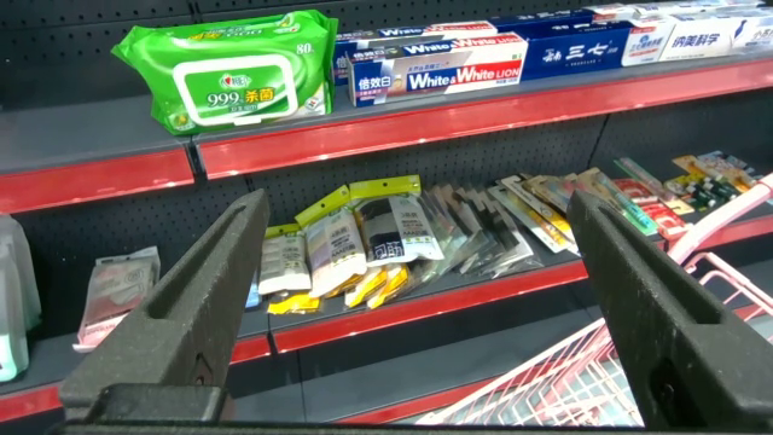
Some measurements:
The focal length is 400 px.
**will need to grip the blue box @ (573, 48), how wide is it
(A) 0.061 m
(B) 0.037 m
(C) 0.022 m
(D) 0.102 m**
A

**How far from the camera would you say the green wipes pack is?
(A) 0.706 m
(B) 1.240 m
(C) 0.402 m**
C

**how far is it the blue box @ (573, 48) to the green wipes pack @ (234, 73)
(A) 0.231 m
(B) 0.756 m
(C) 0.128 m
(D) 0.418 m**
D

